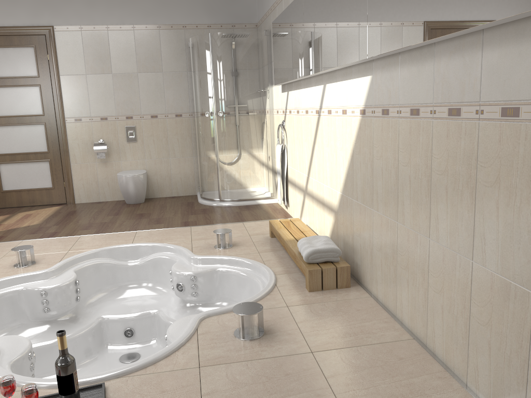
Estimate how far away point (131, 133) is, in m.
5.764
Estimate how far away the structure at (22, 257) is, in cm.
345.6
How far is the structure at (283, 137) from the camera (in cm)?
469.5
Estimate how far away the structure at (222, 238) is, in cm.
369.8
